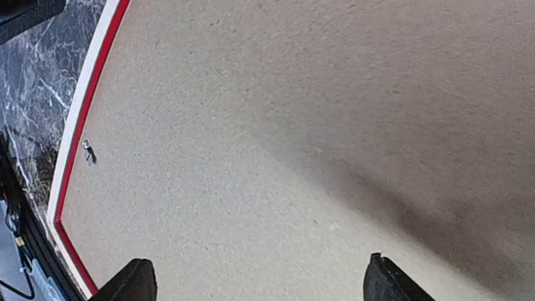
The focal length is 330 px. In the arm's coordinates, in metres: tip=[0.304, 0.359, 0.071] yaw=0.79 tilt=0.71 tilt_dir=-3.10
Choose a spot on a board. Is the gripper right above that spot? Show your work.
Board: pixel (345, 69)
Going straight down, the gripper lands at: (319, 233)
Offset right in the picture ≈ 0.010 m
Offset up in the picture ≈ 0.068 m
Picture right, in the arm's axes = (cos(yaw), sin(yaw)) = (cos(0.79), sin(0.79)) = (0.704, 0.710)
Picture up, in the arm's axes = (-sin(yaw), cos(yaw)) = (-0.710, 0.704)
Move = offset right × picture right + offset up × picture up = 0.010 × (0.704, 0.710) + 0.068 × (-0.710, 0.704) = (-0.041, 0.055) m
New position = tip + move = (0.304, 0.359) + (-0.041, 0.055) = (0.263, 0.414) m
Length of the move = √((-0.041)² + 0.055²) = 0.069 m
Lined up (within 0.02 m)? 0.069 ≥ 0.02, so no
